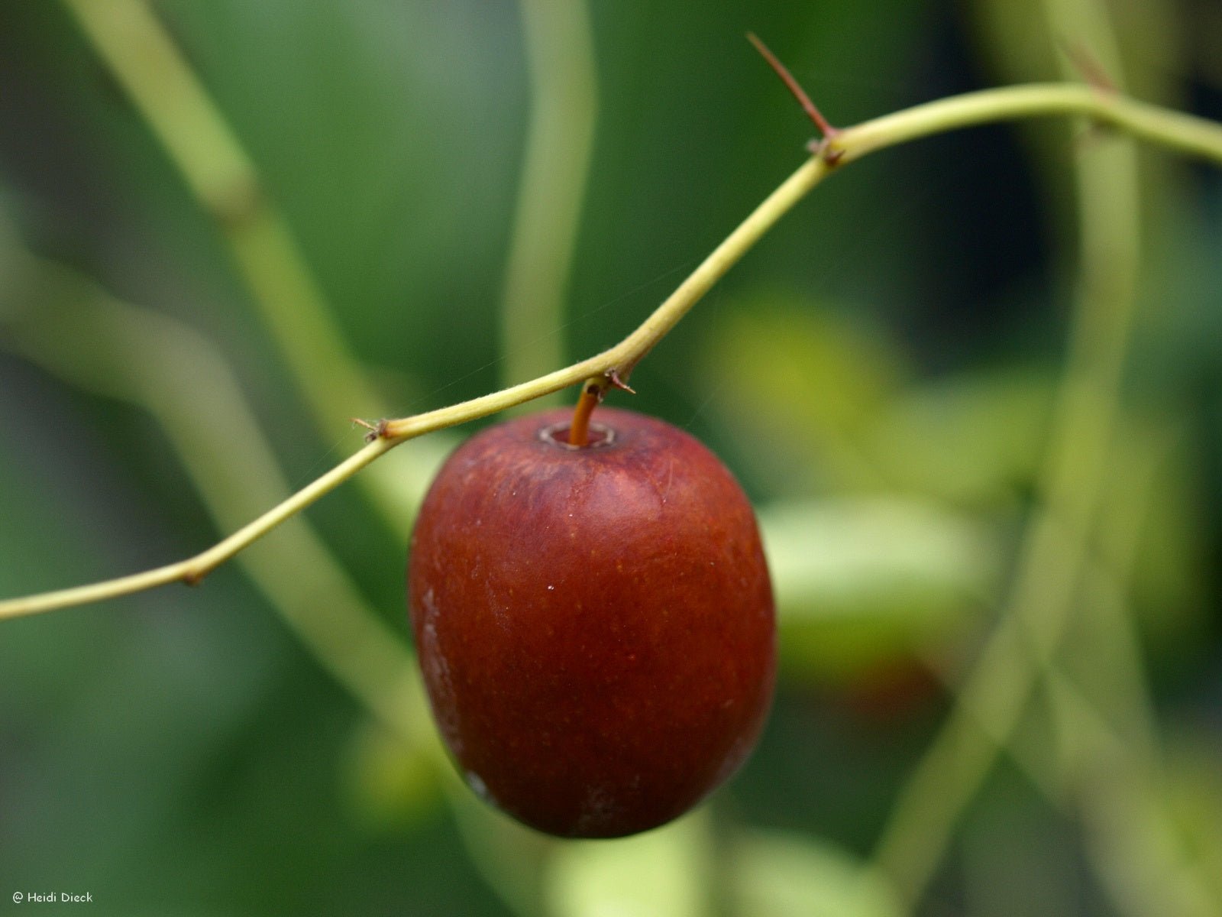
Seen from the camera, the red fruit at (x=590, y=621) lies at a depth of 9.6 cm.
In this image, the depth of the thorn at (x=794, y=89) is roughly 9.7 cm.
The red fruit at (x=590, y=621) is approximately 2.0 cm in width.
